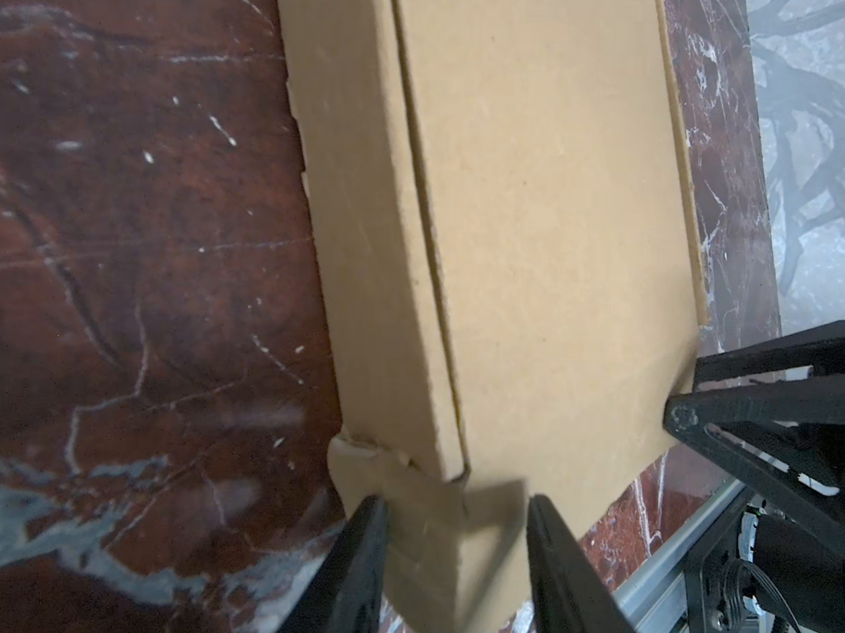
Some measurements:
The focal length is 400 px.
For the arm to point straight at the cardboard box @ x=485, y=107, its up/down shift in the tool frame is 8 centimetres up.
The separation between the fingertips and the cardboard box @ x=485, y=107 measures 9 centimetres.
